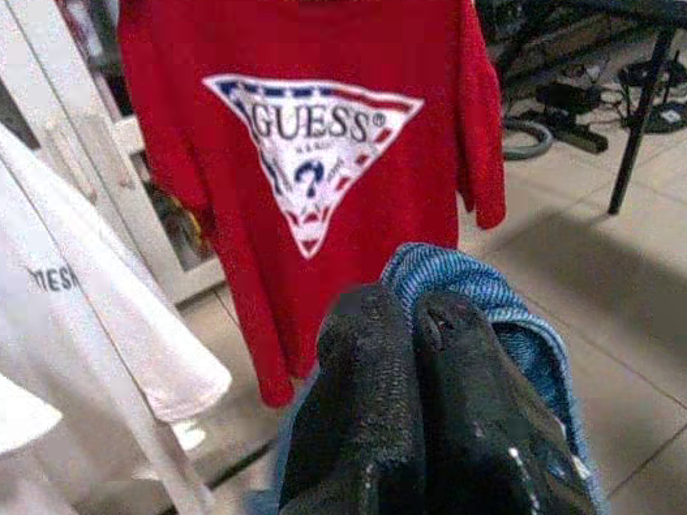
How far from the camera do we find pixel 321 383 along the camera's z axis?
72 mm

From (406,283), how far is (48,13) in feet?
2.938

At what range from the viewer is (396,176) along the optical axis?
58.1 cm

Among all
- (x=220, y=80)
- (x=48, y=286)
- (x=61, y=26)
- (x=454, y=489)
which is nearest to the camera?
(x=454, y=489)

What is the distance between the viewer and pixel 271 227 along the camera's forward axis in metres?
0.643

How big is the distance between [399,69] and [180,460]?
1.415ft

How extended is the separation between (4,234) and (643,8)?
524 millimetres

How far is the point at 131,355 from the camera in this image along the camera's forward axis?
16.38 inches

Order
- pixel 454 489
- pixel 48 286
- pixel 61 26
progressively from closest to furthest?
pixel 454 489 → pixel 48 286 → pixel 61 26

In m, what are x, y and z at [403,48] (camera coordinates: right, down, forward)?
(0.056, -0.193, 0.493)

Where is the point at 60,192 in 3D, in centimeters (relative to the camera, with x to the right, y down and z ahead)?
(-18.5, -4.2, 35.5)

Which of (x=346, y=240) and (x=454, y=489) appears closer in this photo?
(x=454, y=489)

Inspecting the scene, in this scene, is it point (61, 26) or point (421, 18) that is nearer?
point (421, 18)

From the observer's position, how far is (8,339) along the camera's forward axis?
40.7 centimetres

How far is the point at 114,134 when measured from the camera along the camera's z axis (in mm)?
929

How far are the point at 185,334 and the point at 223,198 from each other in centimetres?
23.8

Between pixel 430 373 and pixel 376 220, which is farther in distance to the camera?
pixel 376 220

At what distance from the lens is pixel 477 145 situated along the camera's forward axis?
532 mm

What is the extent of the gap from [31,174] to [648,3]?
1.603ft

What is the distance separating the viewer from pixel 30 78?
81.9 cm

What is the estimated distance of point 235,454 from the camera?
91.8cm

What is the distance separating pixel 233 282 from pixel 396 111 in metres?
0.323

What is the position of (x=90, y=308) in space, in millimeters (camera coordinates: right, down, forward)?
(-185, 38, 393)
